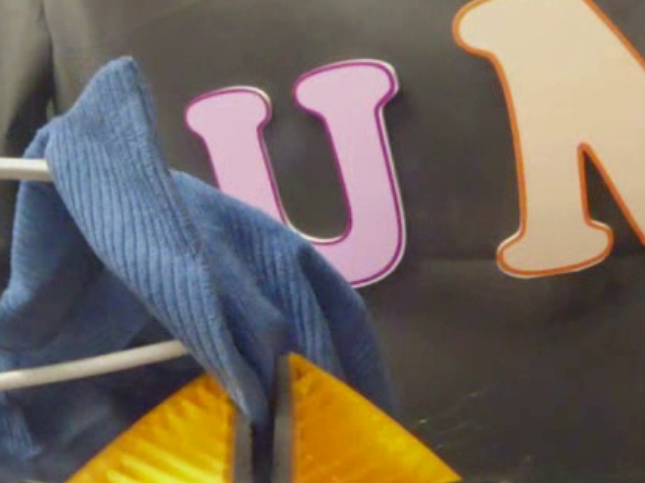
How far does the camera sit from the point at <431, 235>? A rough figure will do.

52 cm.

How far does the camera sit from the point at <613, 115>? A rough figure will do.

37 cm.

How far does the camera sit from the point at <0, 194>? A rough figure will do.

69 cm.

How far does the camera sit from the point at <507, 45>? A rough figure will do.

39 cm.

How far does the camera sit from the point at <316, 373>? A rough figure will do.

14 cm.

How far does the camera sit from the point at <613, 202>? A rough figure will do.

40 cm.

